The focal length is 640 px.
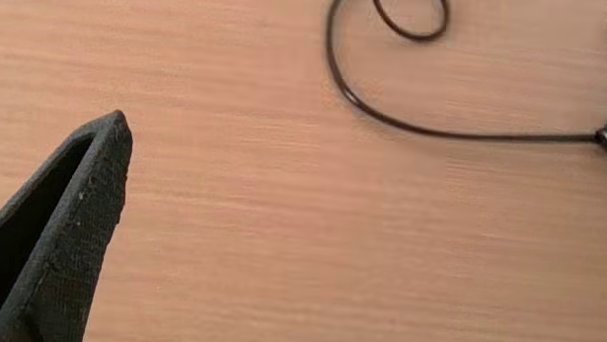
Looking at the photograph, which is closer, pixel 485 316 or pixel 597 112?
pixel 485 316

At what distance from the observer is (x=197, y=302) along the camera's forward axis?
287 millimetres

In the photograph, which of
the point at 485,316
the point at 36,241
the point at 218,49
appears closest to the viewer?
the point at 36,241

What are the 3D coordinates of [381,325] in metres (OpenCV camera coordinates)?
(0.035, 0.069, 0.288)

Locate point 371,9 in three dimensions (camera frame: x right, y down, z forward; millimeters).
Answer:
(41, -98, 383)

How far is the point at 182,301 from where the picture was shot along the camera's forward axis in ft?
0.94

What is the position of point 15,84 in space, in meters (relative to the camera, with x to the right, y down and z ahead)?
(-0.150, -0.045, 0.335)

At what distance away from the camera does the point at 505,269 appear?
12.07 inches

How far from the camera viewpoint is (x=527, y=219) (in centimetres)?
32.1

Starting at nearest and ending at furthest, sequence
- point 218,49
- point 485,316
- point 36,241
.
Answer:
point 36,241, point 485,316, point 218,49

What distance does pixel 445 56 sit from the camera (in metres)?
0.37

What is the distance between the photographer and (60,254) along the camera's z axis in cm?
8.8

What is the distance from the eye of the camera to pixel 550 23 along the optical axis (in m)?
0.39

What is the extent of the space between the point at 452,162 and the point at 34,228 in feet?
0.88

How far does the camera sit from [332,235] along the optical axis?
30.8 centimetres

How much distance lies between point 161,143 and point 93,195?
0.23 meters

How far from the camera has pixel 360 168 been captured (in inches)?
12.89

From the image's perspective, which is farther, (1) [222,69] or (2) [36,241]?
(1) [222,69]

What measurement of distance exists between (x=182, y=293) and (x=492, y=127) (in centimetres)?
18.6

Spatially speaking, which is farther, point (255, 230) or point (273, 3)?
point (273, 3)

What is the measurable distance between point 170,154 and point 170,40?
0.247 ft

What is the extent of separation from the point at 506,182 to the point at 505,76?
7.1cm

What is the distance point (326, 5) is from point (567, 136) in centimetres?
15.8
